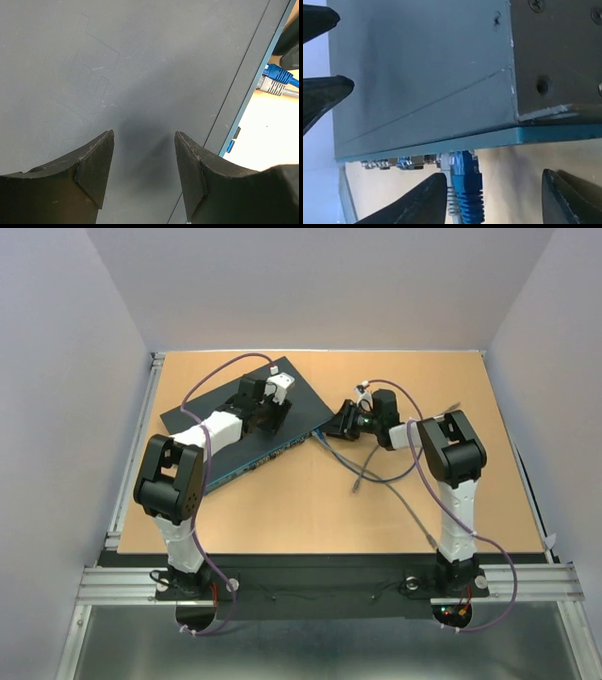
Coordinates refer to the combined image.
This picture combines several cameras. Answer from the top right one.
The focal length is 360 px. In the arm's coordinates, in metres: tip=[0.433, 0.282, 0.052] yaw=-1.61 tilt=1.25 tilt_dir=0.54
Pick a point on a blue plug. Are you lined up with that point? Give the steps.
Blue plug: pixel (471, 185)
Spot straight below the gripper: (535, 177)
Gap right in the picture: about -0.011 m
Gap up in the picture: about -0.002 m
Picture right, in the arm's axes = (cos(yaw), sin(yaw)) = (cos(-1.61), sin(-1.61)) = (-0.039, -0.999)
Picture up, in the arm's axes = (-sin(yaw), cos(yaw)) = (0.999, -0.039)
Move = gap right * picture right + gap up * picture up = -0.011 * (-0.039, -0.999) + (-0.002) * (0.999, -0.039) = (-0.002, 0.011) m
New position = tip + move = (0.433, 0.282) + (-0.002, 0.011) = (0.431, 0.293) m
Distance to move = sqrt((-0.002)^2 + 0.011^2) = 0.011 m
Lined up (within 0.02 m)? 0.011 < 0.02, so yes
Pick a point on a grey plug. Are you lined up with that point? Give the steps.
Grey plug: pixel (452, 185)
Spot straight below the gripper: (535, 177)
Gap right in the picture: about -0.022 m
Gap up in the picture: about -0.003 m
Picture right, in the arm's axes = (cos(yaw), sin(yaw)) = (cos(-1.61), sin(-1.61)) = (-0.039, -0.999)
Picture up, in the arm's axes = (-sin(yaw), cos(yaw)) = (0.999, -0.039)
Move = gap right * picture right + gap up * picture up = -0.022 * (-0.039, -0.999) + (-0.003) * (0.999, -0.039) = (-0.002, 0.022) m
New position = tip + move = (0.433, 0.282) + (-0.002, 0.022) = (0.431, 0.304) m
Distance to move = sqrt((-0.002)^2 + 0.022^2) = 0.022 m
Lined up (within 0.02 m)? 0.022 >= 0.02, so no
